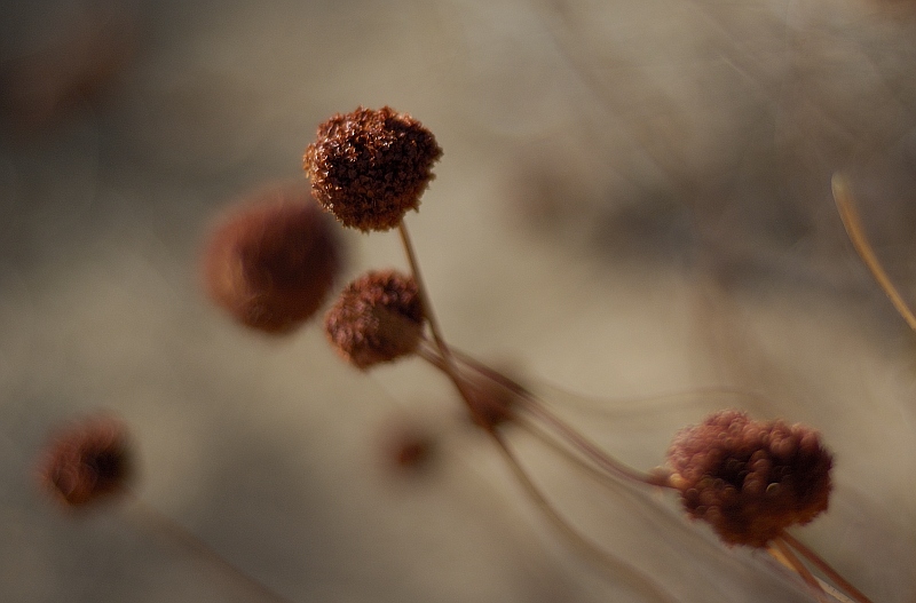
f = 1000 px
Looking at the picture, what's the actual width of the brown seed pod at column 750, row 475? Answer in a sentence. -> The estimated width of the brown seed pod at column 750, row 475 is 1.8 cm.
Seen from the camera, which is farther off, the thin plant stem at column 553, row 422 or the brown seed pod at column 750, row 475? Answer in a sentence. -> Checking the thin plant stem at column 553, row 422 against the brown seed pod at column 750, row 475, the farther from the camera turns out to be the thin plant stem.
